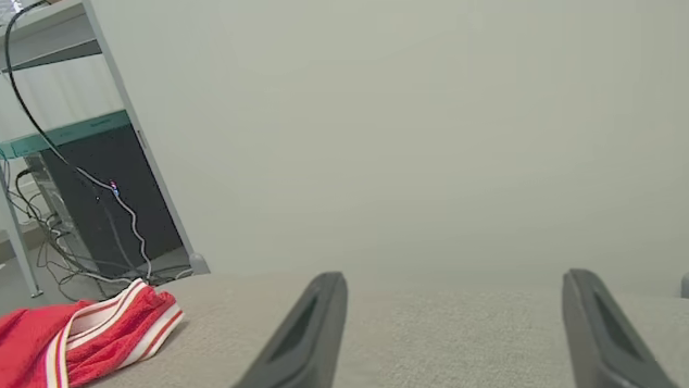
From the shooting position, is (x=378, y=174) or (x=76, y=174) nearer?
(x=378, y=174)

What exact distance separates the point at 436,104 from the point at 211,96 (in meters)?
0.42

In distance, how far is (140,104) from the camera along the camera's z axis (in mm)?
1081

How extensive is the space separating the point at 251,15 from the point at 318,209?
32.1 centimetres

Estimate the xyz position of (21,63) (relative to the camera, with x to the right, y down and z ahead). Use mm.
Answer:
(-699, -285, 1301)

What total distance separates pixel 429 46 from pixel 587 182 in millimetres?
270

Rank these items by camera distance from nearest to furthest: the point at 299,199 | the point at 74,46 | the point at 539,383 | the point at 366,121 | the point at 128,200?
1. the point at 539,383
2. the point at 366,121
3. the point at 299,199
4. the point at 74,46
5. the point at 128,200

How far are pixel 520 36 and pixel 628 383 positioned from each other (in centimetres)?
61.5

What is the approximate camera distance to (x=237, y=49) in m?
0.89

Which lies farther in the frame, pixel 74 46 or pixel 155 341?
pixel 74 46

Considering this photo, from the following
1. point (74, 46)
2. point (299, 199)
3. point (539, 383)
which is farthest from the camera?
point (74, 46)

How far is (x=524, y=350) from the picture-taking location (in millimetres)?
350

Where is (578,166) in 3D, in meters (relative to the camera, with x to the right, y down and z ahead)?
(0.293, -0.034, 0.640)

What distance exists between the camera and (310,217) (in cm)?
94.9

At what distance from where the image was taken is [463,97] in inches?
27.43

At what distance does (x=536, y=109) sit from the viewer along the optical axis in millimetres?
644

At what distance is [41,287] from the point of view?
6.463ft

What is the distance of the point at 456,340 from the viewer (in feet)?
1.26

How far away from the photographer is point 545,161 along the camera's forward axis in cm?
66.3

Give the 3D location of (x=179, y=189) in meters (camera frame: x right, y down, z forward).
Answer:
(-0.315, -0.007, 1.121)

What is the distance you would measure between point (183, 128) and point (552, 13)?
0.70 metres

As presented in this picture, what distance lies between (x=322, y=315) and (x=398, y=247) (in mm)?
773
